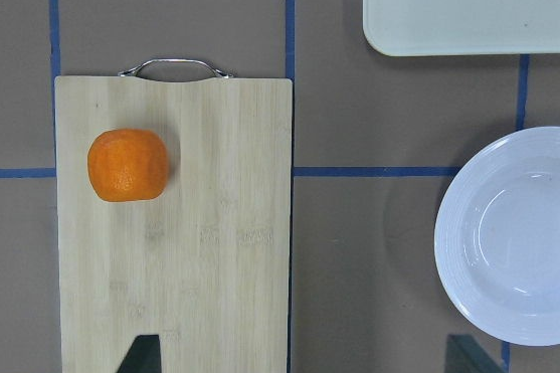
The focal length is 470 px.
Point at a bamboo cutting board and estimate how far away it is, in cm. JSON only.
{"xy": [186, 266], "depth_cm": 49.3}
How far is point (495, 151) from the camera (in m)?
0.459
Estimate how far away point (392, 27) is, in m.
0.473
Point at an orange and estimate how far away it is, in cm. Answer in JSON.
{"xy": [128, 164], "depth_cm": 40.9}
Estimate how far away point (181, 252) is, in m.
0.491
